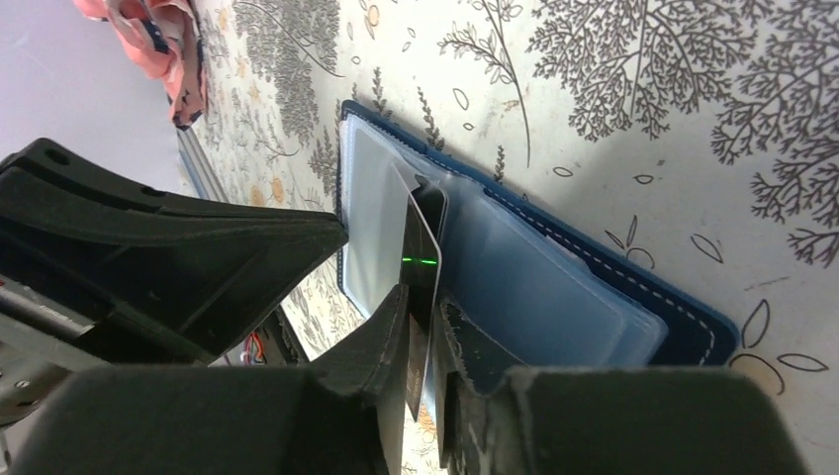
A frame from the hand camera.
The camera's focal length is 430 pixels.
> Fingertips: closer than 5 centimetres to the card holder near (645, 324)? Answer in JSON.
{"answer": false}
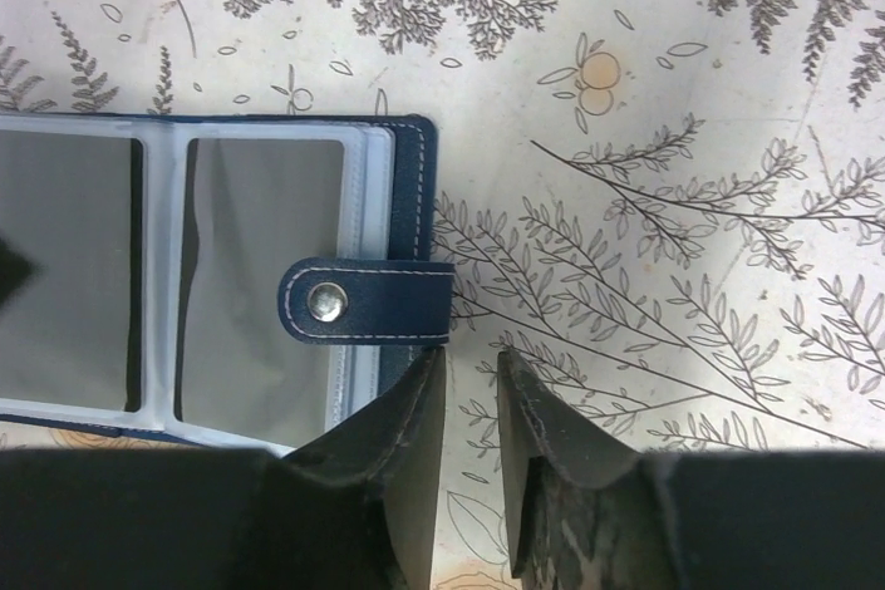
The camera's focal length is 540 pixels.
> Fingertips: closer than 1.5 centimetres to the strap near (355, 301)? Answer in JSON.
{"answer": false}
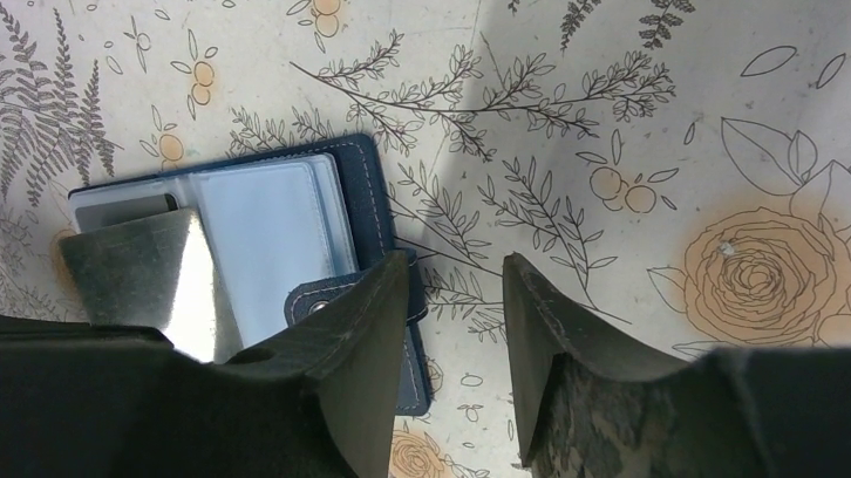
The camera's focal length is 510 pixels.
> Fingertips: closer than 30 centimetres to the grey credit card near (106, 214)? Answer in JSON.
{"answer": true}
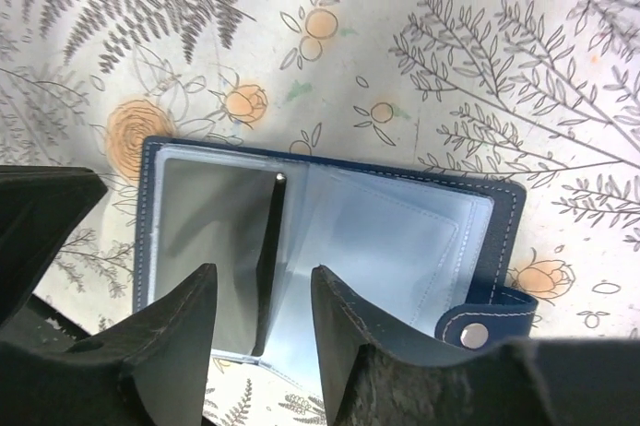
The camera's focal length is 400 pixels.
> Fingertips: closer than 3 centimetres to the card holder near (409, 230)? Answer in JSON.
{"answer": false}
